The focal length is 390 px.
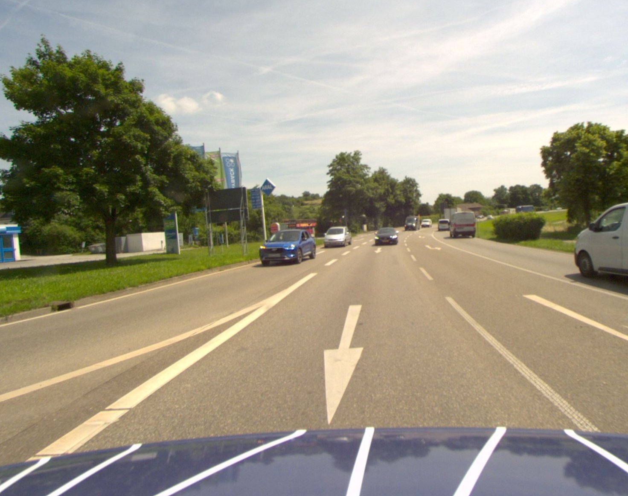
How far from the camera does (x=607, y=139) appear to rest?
2569 cm

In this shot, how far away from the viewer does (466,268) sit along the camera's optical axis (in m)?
13.5

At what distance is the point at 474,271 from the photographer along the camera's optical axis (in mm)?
12707

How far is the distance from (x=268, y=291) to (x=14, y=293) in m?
8.05

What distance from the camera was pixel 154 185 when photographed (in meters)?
22.2

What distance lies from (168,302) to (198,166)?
15.9 meters

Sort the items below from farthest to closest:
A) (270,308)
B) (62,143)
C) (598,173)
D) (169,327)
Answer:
(598,173) > (62,143) > (270,308) > (169,327)

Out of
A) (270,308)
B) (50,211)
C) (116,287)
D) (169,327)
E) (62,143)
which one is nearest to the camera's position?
(169,327)

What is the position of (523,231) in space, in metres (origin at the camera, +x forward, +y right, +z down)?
(24.47, 14.34, -1.11)

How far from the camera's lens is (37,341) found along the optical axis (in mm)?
7985

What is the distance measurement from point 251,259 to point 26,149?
11.6 meters

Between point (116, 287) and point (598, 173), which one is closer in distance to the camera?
point (116, 287)

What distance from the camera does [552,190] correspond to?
31497mm

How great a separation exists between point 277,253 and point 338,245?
13.9m

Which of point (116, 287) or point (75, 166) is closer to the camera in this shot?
point (116, 287)

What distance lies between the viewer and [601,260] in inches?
333

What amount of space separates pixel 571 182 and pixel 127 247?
51.5 metres

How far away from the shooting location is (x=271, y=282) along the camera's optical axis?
13.7 metres

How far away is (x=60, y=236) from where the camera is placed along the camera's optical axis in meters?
63.7

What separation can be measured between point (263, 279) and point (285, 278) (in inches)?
31.6

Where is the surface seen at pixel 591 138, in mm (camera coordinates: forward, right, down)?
(25163, 20178, -7893)

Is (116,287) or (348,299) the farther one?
(116,287)

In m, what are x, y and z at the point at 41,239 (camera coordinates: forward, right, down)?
(64.88, -39.71, -1.39)
